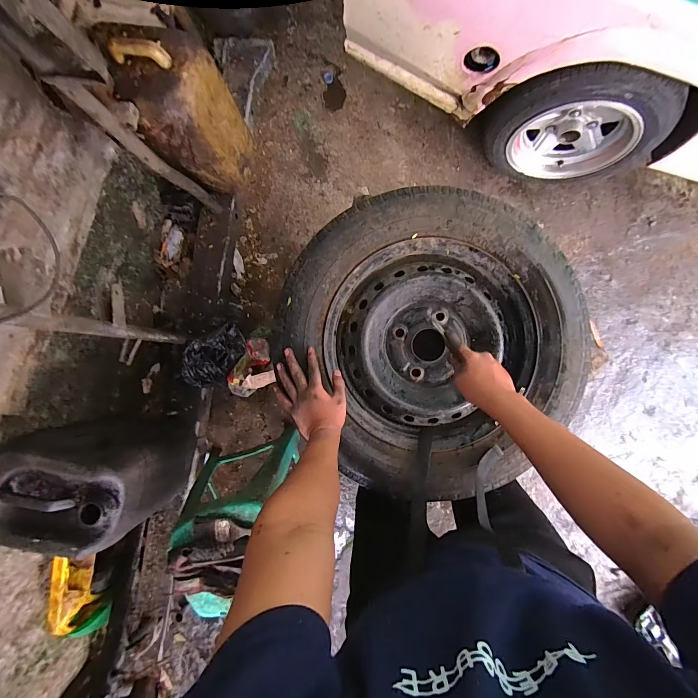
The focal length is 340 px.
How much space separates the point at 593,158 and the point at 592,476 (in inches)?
46.67

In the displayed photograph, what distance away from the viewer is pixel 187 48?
0.72 metres

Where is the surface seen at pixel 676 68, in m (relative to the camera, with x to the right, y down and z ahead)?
(0.744, -0.638, 0.761)

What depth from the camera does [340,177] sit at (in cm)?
123.0

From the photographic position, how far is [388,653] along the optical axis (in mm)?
256

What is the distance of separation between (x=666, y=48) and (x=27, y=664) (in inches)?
83.80

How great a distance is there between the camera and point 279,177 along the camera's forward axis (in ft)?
3.97

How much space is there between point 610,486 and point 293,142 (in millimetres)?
1332

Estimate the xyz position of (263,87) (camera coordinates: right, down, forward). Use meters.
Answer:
(-0.310, -0.946, 1.213)

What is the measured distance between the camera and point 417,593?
13.85 inches

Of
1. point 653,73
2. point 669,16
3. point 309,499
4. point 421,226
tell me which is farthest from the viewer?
point 653,73

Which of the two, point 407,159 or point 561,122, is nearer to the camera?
point 561,122

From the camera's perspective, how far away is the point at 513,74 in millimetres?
862

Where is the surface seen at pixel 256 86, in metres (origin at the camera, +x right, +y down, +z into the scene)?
(-0.316, -0.903, 1.151)

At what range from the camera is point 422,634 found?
0.27 m

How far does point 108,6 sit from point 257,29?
21.11 inches

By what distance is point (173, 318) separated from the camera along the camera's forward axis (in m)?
1.18

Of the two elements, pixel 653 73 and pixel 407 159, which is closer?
pixel 653 73

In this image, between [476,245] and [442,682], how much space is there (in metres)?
0.57

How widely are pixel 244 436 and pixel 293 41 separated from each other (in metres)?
1.44

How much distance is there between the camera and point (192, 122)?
0.76 m

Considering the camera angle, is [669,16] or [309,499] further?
[669,16]

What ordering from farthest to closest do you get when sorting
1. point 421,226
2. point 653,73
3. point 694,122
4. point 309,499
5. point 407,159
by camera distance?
point 407,159 → point 694,122 → point 653,73 → point 421,226 → point 309,499
